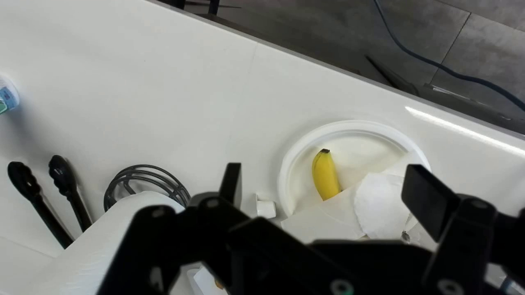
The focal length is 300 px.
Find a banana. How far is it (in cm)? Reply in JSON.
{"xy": [325, 175], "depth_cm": 44.5}
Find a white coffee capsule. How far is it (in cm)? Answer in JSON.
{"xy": [266, 209], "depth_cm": 49.5}
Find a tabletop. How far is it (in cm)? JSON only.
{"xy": [164, 82], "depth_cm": 46.6}
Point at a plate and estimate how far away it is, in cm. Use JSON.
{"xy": [348, 126], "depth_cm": 42.3}
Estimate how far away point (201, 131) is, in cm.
48.7
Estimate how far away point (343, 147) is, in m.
0.448
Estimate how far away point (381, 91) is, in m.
0.412
